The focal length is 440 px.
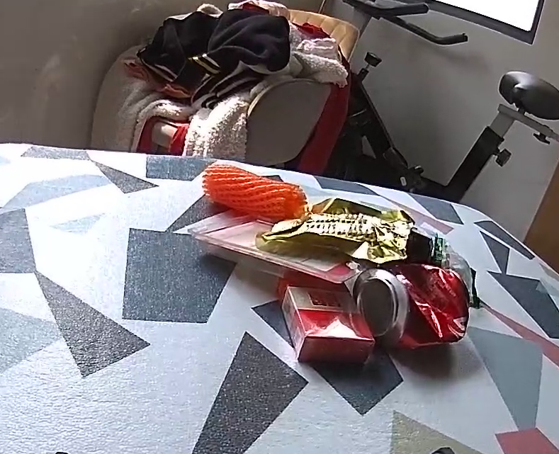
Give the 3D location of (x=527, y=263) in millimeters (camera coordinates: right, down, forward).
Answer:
(409, 39, 638)

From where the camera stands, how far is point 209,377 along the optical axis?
27.0 cm

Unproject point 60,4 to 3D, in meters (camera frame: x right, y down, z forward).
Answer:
(-0.581, -0.668, 1.009)

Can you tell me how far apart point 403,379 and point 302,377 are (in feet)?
0.278

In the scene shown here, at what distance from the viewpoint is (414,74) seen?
1539 millimetres

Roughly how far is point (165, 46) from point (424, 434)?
1.138m

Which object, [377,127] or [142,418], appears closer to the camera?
[142,418]

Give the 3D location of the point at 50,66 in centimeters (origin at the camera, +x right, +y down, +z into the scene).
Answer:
(-63.1, -50.1, 107.9)

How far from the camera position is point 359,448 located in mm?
243

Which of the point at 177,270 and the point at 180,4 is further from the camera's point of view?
the point at 180,4

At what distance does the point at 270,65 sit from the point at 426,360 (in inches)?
32.12

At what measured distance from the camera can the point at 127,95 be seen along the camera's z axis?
1.136 metres

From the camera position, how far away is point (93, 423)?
214mm

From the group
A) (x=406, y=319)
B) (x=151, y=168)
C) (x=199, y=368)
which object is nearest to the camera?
(x=199, y=368)

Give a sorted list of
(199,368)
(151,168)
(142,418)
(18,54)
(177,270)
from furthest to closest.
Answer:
(18,54)
(151,168)
(177,270)
(199,368)
(142,418)

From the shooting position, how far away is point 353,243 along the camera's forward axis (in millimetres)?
366

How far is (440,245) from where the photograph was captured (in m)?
0.451

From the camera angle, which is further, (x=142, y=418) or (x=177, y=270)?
(x=177, y=270)

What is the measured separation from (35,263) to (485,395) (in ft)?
1.324

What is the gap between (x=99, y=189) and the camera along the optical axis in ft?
1.654

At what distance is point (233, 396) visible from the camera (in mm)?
260

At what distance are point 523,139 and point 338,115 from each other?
65.2 cm

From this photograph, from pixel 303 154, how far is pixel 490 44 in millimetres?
830
